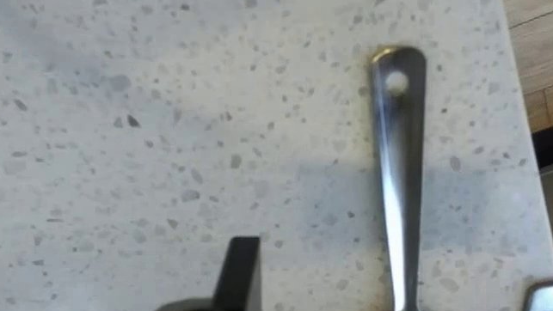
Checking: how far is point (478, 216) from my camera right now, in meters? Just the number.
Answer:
0.210
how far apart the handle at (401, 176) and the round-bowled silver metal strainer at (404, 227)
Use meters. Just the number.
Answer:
0.018
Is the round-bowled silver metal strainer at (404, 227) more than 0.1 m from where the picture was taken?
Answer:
Yes.
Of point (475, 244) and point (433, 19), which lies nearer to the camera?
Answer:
point (433, 19)
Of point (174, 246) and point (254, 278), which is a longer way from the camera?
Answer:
point (174, 246)
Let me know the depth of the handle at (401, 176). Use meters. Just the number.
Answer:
0.197
